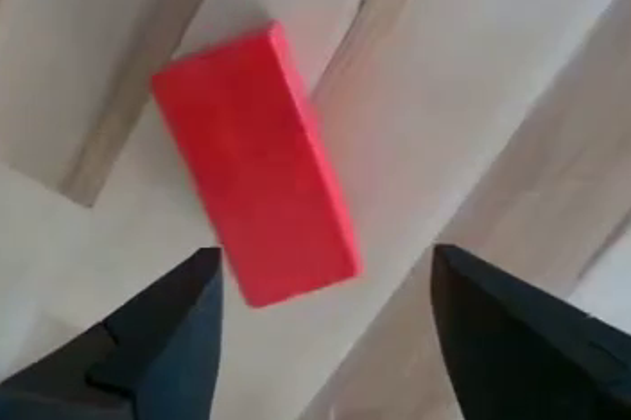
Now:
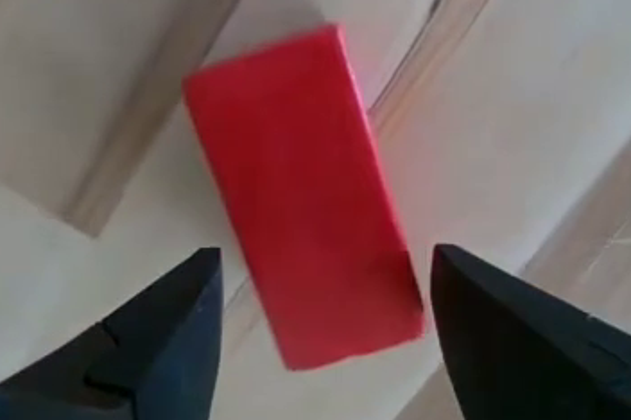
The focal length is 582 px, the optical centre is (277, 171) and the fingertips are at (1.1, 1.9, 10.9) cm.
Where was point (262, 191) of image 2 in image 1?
[222, 164]
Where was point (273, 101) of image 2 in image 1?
[227, 92]
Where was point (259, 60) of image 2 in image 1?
[216, 57]
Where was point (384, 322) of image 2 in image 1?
[327, 264]
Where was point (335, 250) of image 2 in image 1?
[284, 210]
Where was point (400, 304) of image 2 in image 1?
[339, 249]
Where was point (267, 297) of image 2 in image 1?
[231, 250]
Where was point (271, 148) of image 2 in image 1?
[227, 129]
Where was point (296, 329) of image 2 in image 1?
[256, 274]
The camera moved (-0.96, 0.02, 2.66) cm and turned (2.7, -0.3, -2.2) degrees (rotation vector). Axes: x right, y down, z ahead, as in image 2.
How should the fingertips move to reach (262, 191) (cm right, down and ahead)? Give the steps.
In image 1: (222, 164)
Lens distortion: small
Corrected for the turn = (222, 164) rotated by (-2.7, 0.3, 2.2) degrees = (225, 189)
Shift in x = 225 - 262 = -37 px
Pixels from centre = 225 - 277 = -52 px
Depth = (focal length * move right - pixels from centre * move ahead) / shift = (582 * (-0.96) - (-52) * 2.66) / (-37) = (-558.72 - (-138.32)) / (-37) = -420.4 / (-37) = 11.4 cm
Right of the camera = (x - centre x) * depth / focal length = (262 - 277) * 11.4 / 582 = -0.3 cm
Down from the camera = (y - centre y) * depth / focal length = (191 - 171) * 11.4 / 582 = 0.4 cm
From the fingertips = (right, down, depth) - fingertips = (-0.3, 0.4, 11.4) - (1.1, 1.9, 10.9) = (-1.4, -1.5, 0.5) cm
Between the fingers? maybe
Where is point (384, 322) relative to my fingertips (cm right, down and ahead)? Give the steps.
In image 1: (327, 264)
Lens distortion: small
Corrected for the turn = (327, 264) rotated by (-2.7, 0.3, 2.2) degrees = (326, 294)
Shift in x = 326 - 384 = -58 px
Pixels from centre = 326 - 277 = 49 px
Depth = (focal length * move right - pixels from centre * move ahead) / shift = (582 * (-0.96) - 49 * 2.66) / (-58) = (-558.72 - 130.34) / (-58) = -689.06 / (-58) = 11.9 cm
Right of the camera = (x - centre x) * depth / focal length = (384 - 277) * 11.9 / 582 = 2.2 cm
Down from the camera = (y - centre y) * depth / focal length = (322 - 171) * 11.9 / 582 = 3.1 cm
From the fingertips = (right, down, depth) - fingertips = (2.2, 3.1, 11.9) - (1.1, 1.9, 10.9) = (1.1, 1.2, 1.0) cm
Between the fingers? maybe
